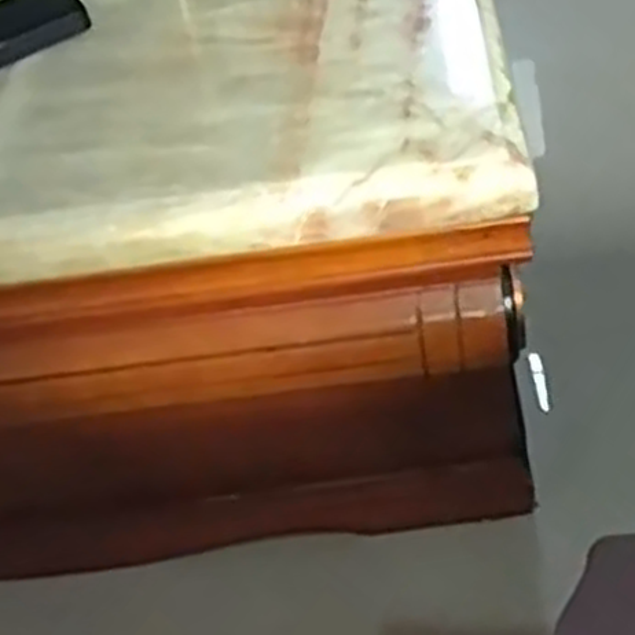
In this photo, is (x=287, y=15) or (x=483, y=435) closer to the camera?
(x=287, y=15)

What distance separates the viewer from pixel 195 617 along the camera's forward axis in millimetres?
1157

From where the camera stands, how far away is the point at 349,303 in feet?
2.792

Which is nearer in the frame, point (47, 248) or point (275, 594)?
point (47, 248)

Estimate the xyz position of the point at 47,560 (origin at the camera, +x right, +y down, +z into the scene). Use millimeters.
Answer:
(-281, 252, 1177)

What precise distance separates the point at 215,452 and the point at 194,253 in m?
0.377

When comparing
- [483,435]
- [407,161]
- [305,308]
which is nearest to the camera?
[407,161]

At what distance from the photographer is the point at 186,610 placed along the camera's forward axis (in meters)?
1.161

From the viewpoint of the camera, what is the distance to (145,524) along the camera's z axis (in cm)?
116.0

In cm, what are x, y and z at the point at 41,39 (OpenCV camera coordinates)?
(-24.3, -24.7, 94.2)

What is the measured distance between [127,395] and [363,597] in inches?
13.91

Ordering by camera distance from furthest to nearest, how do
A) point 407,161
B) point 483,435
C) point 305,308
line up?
1. point 483,435
2. point 305,308
3. point 407,161

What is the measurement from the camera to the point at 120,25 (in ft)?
3.114

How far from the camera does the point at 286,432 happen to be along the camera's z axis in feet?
3.619

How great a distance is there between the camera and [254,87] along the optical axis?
853mm

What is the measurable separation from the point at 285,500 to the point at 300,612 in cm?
11.4

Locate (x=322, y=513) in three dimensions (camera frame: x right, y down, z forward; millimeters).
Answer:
(7, 204, 1140)

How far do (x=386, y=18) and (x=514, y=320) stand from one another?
0.282m

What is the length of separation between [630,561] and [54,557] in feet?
2.604

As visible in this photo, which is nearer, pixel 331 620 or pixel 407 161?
pixel 407 161

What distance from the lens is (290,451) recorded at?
1.115 meters

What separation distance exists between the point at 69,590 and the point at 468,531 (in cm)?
42.7

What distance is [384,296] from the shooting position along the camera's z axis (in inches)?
33.40
